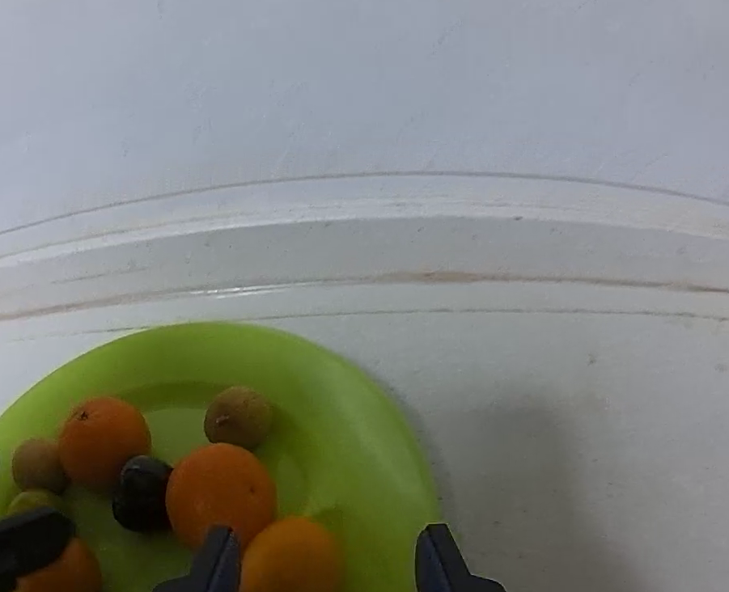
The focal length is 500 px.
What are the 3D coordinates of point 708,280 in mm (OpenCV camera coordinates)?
(238, -25, 288)

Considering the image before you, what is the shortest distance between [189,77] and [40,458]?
0.197 m

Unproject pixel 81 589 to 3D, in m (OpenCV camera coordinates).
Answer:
(-0.097, 0.096, 0.127)

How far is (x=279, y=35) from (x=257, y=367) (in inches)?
6.47

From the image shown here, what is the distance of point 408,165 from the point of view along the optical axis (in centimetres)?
26.9

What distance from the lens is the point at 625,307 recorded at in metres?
0.277

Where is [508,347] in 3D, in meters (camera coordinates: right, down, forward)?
(0.074, 0.024, 0.249)

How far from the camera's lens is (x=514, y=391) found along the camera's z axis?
0.741ft

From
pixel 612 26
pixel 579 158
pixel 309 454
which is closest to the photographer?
pixel 309 454

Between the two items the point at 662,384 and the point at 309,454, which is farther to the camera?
the point at 662,384

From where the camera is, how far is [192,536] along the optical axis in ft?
0.462

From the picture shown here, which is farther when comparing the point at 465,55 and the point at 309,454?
the point at 465,55

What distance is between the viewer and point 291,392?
0.683 ft

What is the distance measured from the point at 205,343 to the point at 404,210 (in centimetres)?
12.8

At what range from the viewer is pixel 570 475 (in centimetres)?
18.7

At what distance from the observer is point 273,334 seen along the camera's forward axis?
8.99 inches

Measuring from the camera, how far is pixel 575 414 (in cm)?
21.3

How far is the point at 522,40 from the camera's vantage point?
223 mm

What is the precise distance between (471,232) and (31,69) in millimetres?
266

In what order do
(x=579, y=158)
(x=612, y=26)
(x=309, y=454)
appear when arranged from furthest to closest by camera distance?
(x=579, y=158) → (x=612, y=26) → (x=309, y=454)

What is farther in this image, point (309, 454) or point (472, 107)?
point (472, 107)

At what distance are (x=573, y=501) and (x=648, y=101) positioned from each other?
8.65 inches

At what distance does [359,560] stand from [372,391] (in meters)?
0.070
